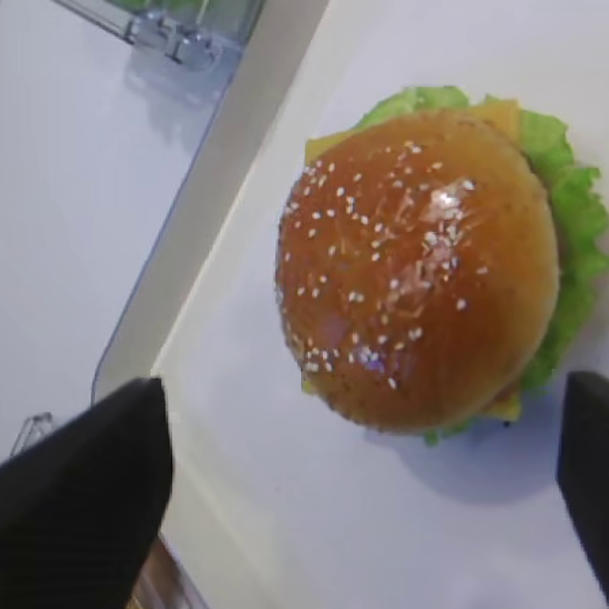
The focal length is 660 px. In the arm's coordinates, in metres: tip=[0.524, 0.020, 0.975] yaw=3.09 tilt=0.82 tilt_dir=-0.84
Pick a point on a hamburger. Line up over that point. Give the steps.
Hamburger: at (418, 285)
Where the gripper would land: (580, 429)
Offset right in the image ≈ -0.009 m
Offset up in the image ≈ 0.037 m
Image right, in the arm's axes = (cos(yaw), sin(yaw)) = (cos(3.09), sin(3.09)) = (-0.999, 0.052)
Image up, in the arm's axes = (-sin(yaw), cos(yaw)) = (-0.052, -0.999)
Move = offset right · image right + offset up · image up = -0.009 · (-0.999, 0.052) + 0.037 · (-0.052, -0.999) = (0.007, -0.037) m
Goal = tip + move = (0.524, 0.020) + (0.007, -0.037) = (0.531, -0.017) m
Distance to move = √(0.007² + (-0.037)²) = 0.038 m
Lined up before moving (within 0.02 m)? 0.038 ≥ 0.02, so no
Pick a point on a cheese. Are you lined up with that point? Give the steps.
Cheese: at (499, 114)
Where the gripper would land: (580, 429)
Offset right in the image ≈ -0.002 m
Offset up in the image ≈ 0.091 m
Image right, in the arm's axes = (cos(yaw), sin(yaw)) = (cos(3.09), sin(3.09)) = (-0.999, 0.052)
Image up, in the arm's axes = (-sin(yaw), cos(yaw)) = (-0.052, -0.999)
Move = offset right · image right + offset up · image up = -0.002 · (-0.999, 0.052) + 0.091 · (-0.052, -0.999) = (-0.003, -0.091) m
Goal = tip + move = (0.524, 0.020) + (-0.003, -0.091) = (0.521, -0.071) m
Distance to move = √((-0.003)² + (-0.091)²) = 0.091 m
Lined up (within 0.02 m)? 0.091 ≥ 0.02, so no
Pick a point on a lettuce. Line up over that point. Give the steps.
Lettuce: at (581, 224)
Where the gripper would land: (580, 429)
Offset right in the image ≈ 0.013 m
Offset up in the image ≈ 0.061 m
Image right, in the arm's axes = (cos(yaw), sin(yaw)) = (cos(3.09), sin(3.09)) = (-0.999, 0.052)
Image up, in the arm's axes = (-sin(yaw), cos(yaw)) = (-0.052, -0.999)
Move = offset right · image right + offset up · image up = 0.013 · (-0.999, 0.052) + 0.061 · (-0.052, -0.999) = (-0.016, -0.060) m
Goal = tip + move = (0.524, 0.020) + (-0.016, -0.060) = (0.508, -0.040) m
Distance to move = √((-0.016)² + (-0.060)²) = 0.062 m
Lined up before moving (within 0.02 m)? 0.062 ≥ 0.02, so no
